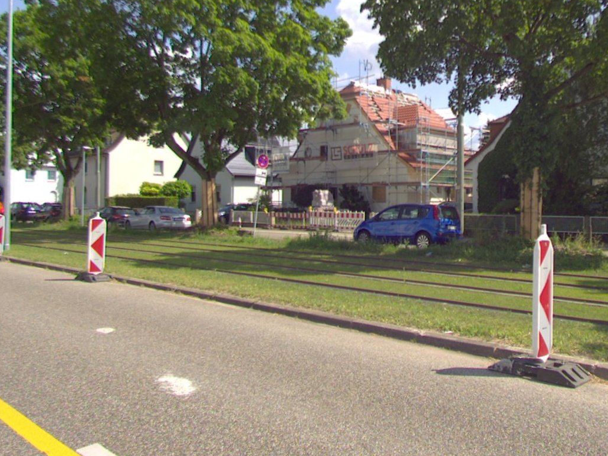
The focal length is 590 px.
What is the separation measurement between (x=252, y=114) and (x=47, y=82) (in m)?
17.7

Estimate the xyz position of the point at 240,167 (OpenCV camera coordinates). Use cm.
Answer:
(-541, -516, 5253)

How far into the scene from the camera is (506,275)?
12.2 meters

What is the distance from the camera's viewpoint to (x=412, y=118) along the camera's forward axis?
39.2m

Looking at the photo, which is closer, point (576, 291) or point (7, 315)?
point (7, 315)

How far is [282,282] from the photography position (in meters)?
11.7

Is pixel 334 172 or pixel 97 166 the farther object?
pixel 97 166

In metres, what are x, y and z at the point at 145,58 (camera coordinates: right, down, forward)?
(-6.66, -7.05, 25.92)

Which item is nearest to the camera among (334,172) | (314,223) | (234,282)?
(234,282)

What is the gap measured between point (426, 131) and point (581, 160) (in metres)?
16.5

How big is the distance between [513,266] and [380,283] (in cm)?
424

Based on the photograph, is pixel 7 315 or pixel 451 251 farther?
pixel 451 251

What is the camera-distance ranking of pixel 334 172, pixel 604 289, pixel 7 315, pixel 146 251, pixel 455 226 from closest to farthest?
pixel 7 315 < pixel 604 289 < pixel 455 226 < pixel 146 251 < pixel 334 172

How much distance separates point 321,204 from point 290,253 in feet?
59.7

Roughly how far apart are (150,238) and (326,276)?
17093mm

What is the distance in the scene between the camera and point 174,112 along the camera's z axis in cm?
2712

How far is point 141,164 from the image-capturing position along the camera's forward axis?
2593 inches

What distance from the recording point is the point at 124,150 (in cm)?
6464

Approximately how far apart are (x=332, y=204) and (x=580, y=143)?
18153 millimetres

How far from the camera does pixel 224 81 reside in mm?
23822

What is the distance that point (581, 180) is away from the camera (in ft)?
76.7

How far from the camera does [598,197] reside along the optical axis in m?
23.9

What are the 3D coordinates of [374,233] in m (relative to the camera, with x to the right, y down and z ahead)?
(2.43, 0.19, 20.07)
